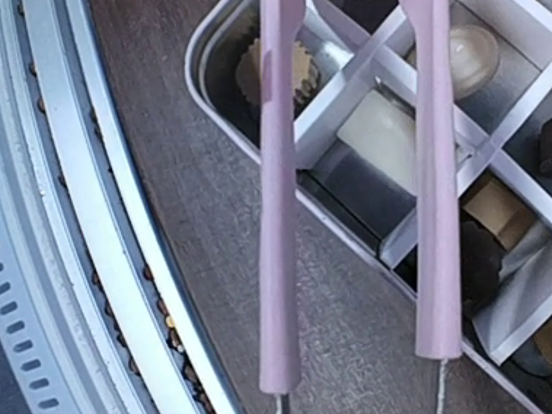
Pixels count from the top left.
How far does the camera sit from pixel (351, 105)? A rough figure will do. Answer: ~6 in
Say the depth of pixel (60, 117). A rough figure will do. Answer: ~9 in
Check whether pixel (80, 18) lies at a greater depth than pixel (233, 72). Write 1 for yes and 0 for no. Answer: 1
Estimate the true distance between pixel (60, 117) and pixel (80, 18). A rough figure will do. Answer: ~2 in
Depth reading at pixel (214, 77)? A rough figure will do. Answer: ~6 in
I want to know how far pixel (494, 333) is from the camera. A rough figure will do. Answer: ~5 in
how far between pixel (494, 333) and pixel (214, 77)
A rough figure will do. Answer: ~5 in
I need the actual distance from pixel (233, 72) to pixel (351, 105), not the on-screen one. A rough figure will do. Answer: ~2 in
